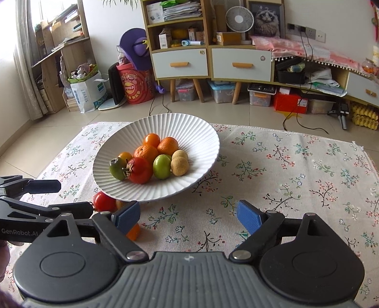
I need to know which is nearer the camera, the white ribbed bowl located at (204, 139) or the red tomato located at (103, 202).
the red tomato

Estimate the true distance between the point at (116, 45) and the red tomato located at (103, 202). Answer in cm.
roughly 157.4 cm

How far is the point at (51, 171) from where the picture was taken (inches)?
roughly 13.3 in

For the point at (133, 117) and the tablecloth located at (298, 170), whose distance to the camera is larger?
the point at (133, 117)

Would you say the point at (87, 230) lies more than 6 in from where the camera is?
no

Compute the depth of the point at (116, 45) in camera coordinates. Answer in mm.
roughly 1288 mm

